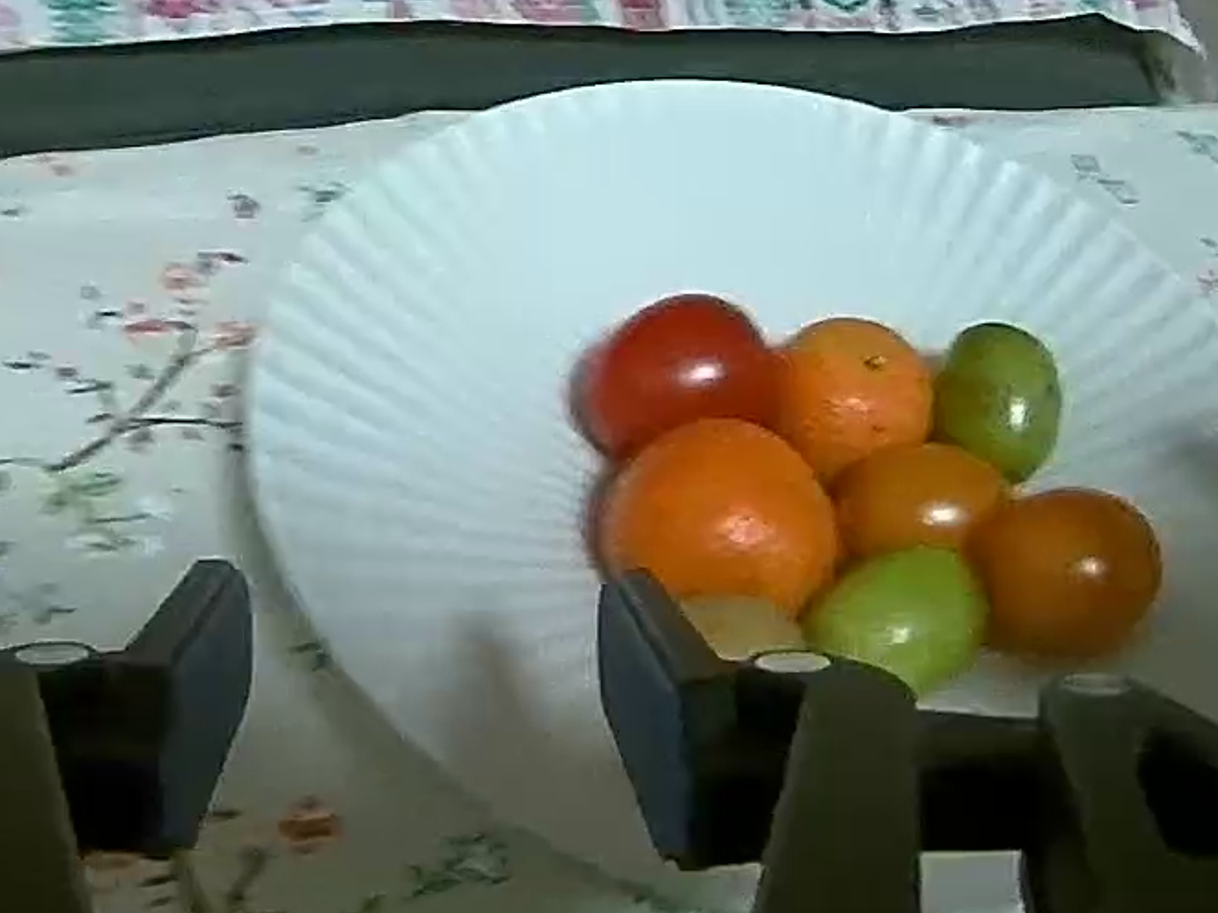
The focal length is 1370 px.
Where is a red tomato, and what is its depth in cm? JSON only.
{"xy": [693, 357], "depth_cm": 26.0}
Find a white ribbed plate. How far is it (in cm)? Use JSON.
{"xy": [417, 456], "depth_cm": 25.0}
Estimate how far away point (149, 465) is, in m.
0.27
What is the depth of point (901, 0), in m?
0.39
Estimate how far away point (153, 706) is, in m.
0.10
